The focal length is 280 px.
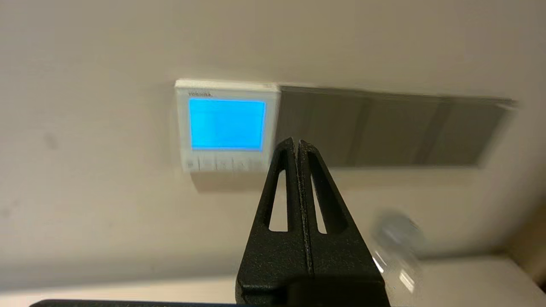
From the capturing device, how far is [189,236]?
1.128 ft

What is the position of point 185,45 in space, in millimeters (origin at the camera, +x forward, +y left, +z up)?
(222, 71, 91)

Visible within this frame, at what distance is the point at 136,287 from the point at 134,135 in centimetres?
20.4

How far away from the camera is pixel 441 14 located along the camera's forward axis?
23.6cm

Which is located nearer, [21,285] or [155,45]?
[155,45]

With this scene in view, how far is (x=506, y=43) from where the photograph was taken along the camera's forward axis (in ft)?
0.85

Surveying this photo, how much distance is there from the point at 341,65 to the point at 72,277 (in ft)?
1.36

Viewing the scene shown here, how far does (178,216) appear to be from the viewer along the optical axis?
1.059 ft

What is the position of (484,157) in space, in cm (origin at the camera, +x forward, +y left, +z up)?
(32.5, -25.0, 0.0)

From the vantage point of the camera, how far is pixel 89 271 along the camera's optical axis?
357mm

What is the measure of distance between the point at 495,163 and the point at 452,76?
5.99 inches

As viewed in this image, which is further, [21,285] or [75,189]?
[21,285]

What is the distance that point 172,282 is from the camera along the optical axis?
35.2 cm

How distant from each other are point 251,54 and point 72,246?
31.0 centimetres

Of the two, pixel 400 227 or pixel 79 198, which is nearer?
pixel 400 227

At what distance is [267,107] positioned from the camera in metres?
0.24

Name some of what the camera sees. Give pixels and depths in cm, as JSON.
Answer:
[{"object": "lit control panel", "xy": [226, 125], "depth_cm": 24.6}]

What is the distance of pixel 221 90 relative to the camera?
230 millimetres
